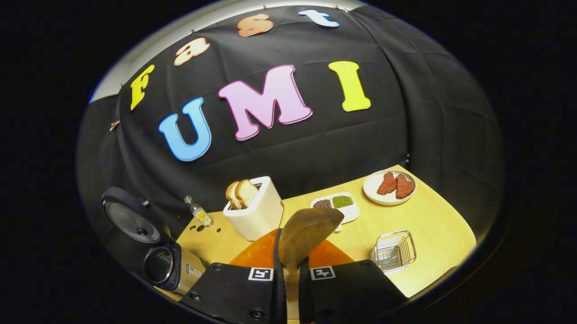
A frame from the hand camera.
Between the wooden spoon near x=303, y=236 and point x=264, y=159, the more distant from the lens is point x=264, y=159.
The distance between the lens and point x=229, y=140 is 60 cm.
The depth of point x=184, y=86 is 46 cm.
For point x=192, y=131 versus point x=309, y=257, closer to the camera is point x=309, y=257.
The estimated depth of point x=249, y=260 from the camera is 7 cm.
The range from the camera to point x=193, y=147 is 59 cm.
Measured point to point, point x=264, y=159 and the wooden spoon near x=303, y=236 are 58 cm apart.
